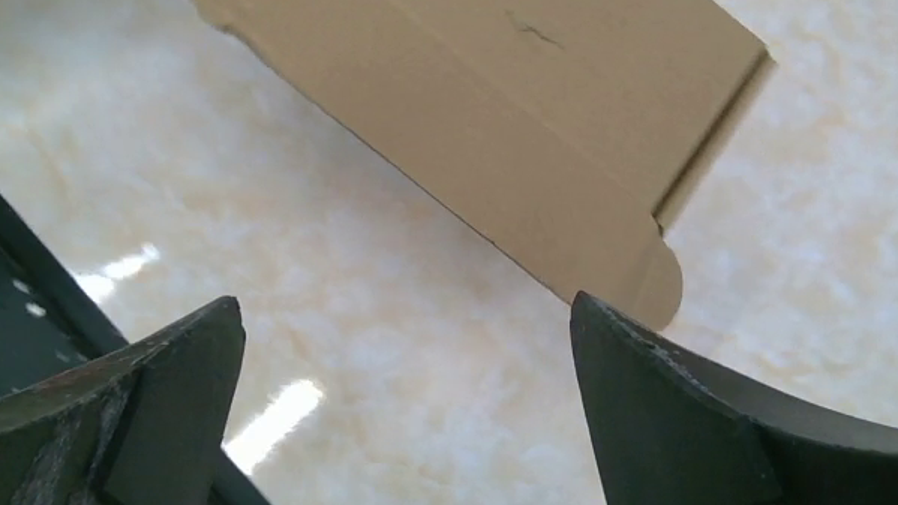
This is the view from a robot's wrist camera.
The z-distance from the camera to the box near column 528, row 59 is 219 millimetres.
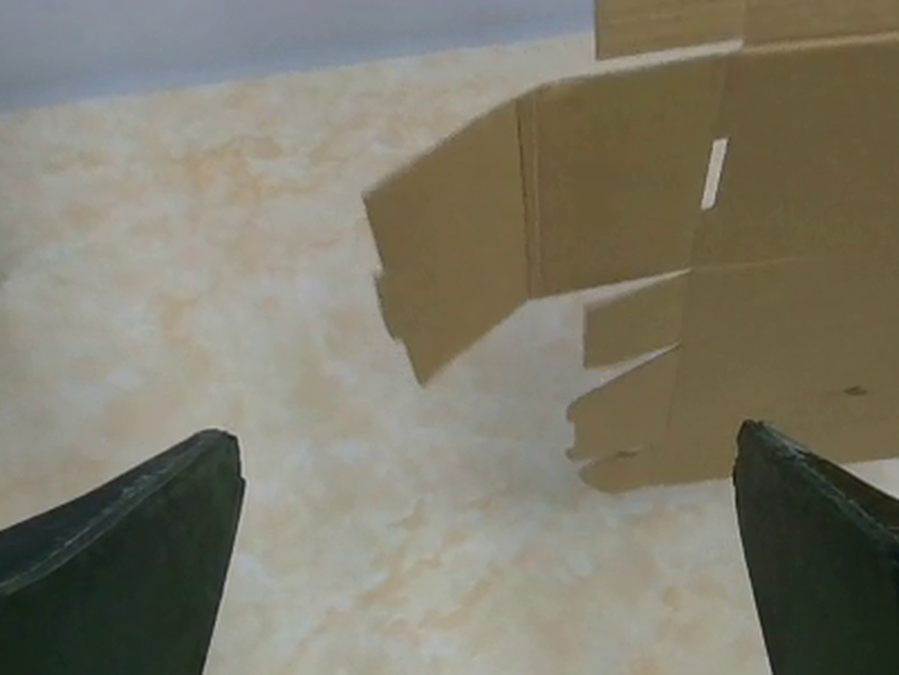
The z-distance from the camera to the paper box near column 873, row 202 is 269 millimetres.
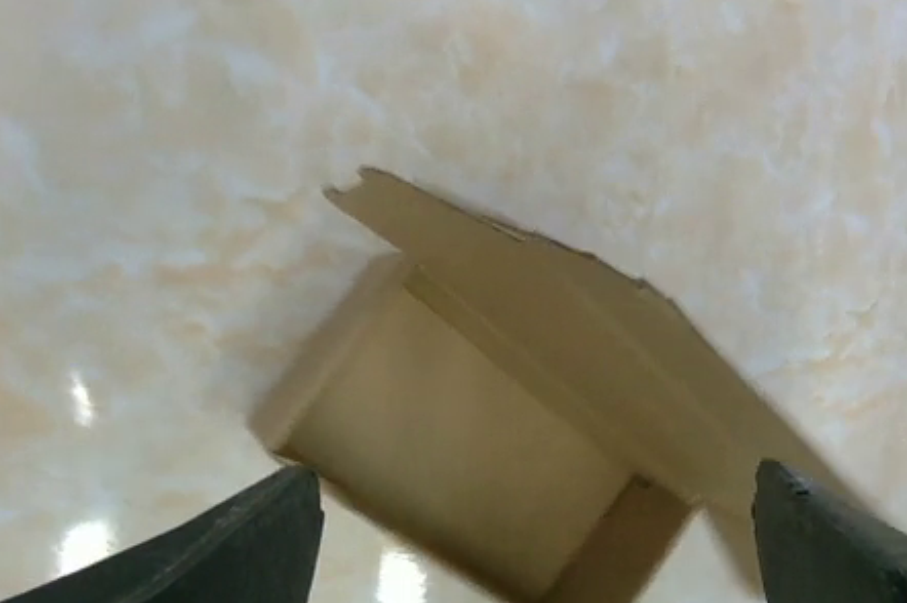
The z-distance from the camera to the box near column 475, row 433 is 385 millimetres.
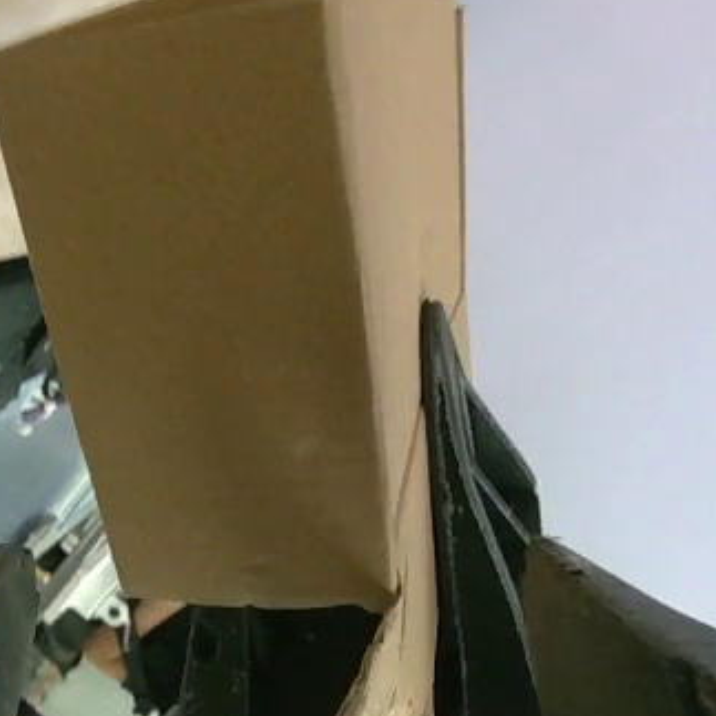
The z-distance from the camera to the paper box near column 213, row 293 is 123 millimetres.
